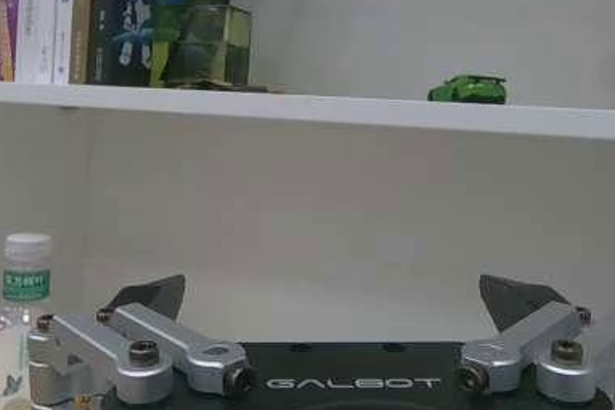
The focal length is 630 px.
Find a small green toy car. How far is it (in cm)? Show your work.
Pixel: (468, 89)
Endpoints: (436, 87), (505, 90)
Size in pixels = √((505 − 436)² + (90 − 87)²) = 69 px
Actual size ≈ 5.5 cm
Distance from the camera = focal length × actual size ÷ size in pixels = 630 × 5.5 ÷ 69 = 50.2 cm
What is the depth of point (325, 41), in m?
0.707
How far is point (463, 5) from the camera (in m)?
0.655
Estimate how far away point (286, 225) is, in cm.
71.9
